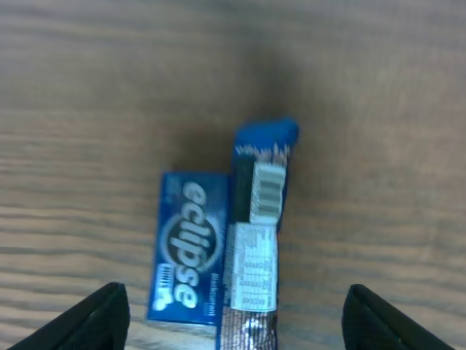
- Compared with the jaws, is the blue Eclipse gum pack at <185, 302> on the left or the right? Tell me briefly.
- Hmm, left.
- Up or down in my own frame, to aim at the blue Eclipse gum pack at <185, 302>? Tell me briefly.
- Down, toward the blue Eclipse gum pack at <185, 302>.
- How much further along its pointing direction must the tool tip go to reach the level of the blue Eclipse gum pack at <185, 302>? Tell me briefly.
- 51 millimetres ahead.
